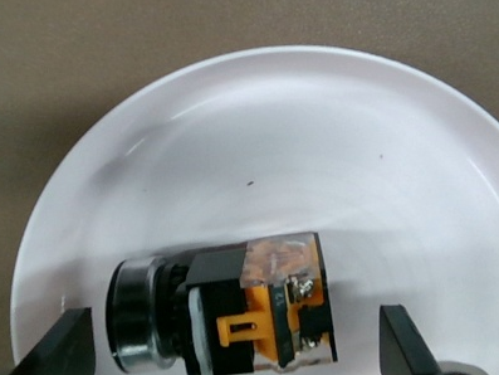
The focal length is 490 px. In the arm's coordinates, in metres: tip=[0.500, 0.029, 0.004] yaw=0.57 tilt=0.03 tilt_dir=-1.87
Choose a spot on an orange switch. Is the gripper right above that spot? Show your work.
Orange switch: at (228, 322)
Going straight down, the gripper lands at: (235, 315)
Error right in the picture ~ 0.000 m
Error up in the picture ~ 0.011 m
Picture right, in the arm's axes = (cos(yaw), sin(yaw)) = (cos(0.57), sin(0.57)) = (0.842, 0.540)
Picture up, in the arm's axes = (-sin(yaw), cos(yaw)) = (-0.540, 0.842)
Move = error right * picture right + error up * picture up = 0.000 * (0.842, 0.540) + 0.011 * (-0.540, 0.842) = (-0.006, 0.009) m
New position = tip + move = (0.500, 0.029) + (-0.006, 0.009) = (0.494, 0.038) m
Length of the move = sqrt((-0.006)**2 + 0.009**2) = 0.011 m
Lined up (within 0.02 m)? 0.011 < 0.02, so yes
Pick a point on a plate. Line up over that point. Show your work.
Plate: at (303, 123)
Going straight down, the gripper lands at: (235, 315)
Error right in the picture ~ 0.023 m
Error up in the picture ~ 0.064 m
Picture right, in the arm's axes = (cos(yaw), sin(yaw)) = (cos(0.57), sin(0.57)) = (0.842, 0.540)
Picture up, in the arm's axes = (-sin(yaw), cos(yaw)) = (-0.540, 0.842)
Move = error right * picture right + error up * picture up = 0.023 * (0.842, 0.540) + 0.064 * (-0.540, 0.842) = (-0.015, 0.066) m
New position = tip + move = (0.500, 0.029) + (-0.015, 0.066) = (0.485, 0.095) m
Length of the move = sqrt((-0.015)**2 + 0.066**2) = 0.068 m
Lined up before moving (within 0.02 m)? 0.068 >= 0.02, so no
